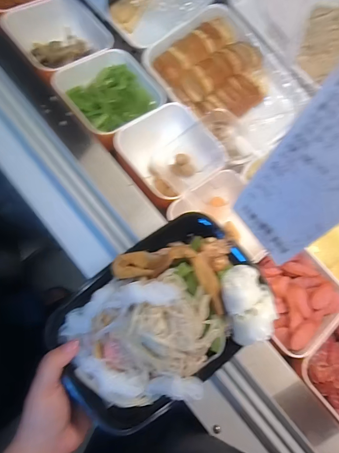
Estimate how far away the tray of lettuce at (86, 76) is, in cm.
57.2
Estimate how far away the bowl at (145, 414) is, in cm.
30.4
